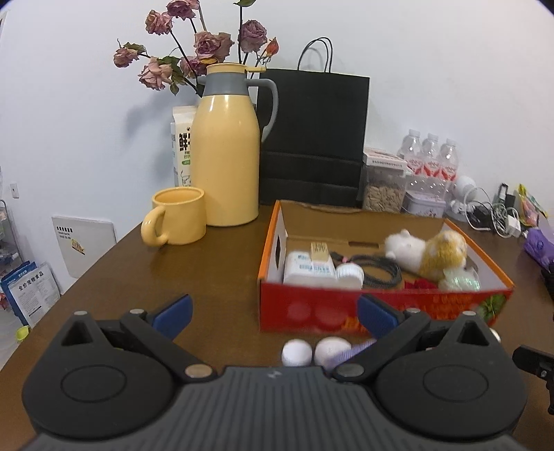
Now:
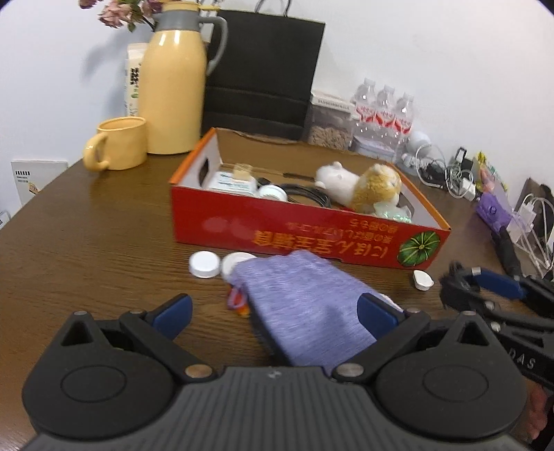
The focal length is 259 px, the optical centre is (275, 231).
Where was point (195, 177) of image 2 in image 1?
[274, 262]
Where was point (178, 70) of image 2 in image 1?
[233, 138]
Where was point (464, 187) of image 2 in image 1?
[510, 225]
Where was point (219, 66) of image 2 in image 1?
[272, 131]
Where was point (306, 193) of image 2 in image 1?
[375, 263]
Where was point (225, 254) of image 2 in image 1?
[316, 342]
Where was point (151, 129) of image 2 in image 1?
[208, 200]
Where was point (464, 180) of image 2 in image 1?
[509, 218]
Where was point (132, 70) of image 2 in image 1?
[181, 136]
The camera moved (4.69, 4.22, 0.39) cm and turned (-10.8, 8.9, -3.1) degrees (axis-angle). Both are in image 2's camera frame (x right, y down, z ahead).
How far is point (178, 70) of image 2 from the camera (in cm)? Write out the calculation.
In image 1: (233, 138)
Lens distortion: too large to triangulate
Depth: about 37.2 cm
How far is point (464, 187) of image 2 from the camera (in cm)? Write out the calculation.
In image 1: (510, 225)
Lens distortion: too large to triangulate
Depth: about 64.4 cm
